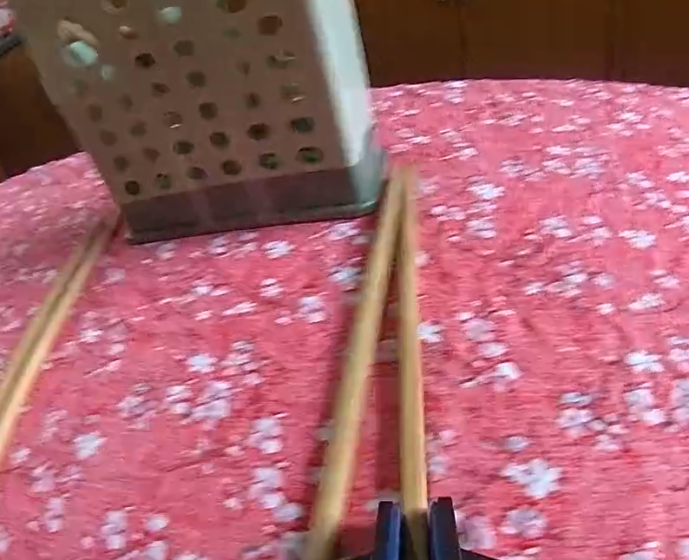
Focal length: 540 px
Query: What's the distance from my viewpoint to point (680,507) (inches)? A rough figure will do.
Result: 4
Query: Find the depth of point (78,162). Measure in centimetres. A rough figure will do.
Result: 39
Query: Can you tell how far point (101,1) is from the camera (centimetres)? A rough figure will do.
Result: 17
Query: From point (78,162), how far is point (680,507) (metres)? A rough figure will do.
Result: 0.44
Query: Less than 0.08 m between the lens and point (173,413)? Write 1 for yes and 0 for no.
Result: 0
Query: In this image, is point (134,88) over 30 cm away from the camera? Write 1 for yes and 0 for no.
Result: 0
